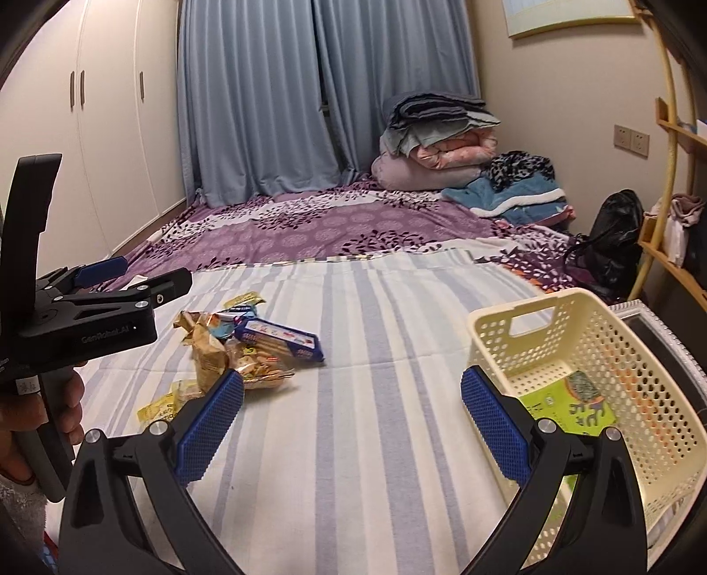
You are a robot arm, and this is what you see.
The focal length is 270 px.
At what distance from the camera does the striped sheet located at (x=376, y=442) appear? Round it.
9 in.

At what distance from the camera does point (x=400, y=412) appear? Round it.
10 in.

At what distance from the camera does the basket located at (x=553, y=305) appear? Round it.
9 in.

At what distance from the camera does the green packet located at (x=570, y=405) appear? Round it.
7 in.

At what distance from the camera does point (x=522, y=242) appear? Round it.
31 in.

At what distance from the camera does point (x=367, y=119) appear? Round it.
53 in.

